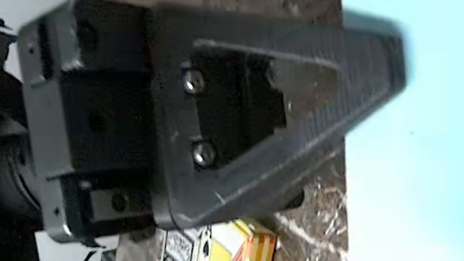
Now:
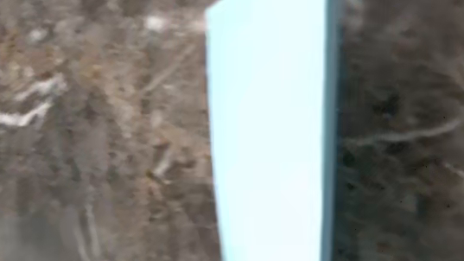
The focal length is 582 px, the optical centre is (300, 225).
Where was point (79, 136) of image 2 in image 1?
out of view
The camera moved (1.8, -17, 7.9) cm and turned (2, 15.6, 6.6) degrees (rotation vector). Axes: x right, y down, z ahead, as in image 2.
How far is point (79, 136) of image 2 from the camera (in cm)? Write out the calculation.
Match in image 1: out of view, so can't triangulate
Estimated depth ≈ 21.1 cm
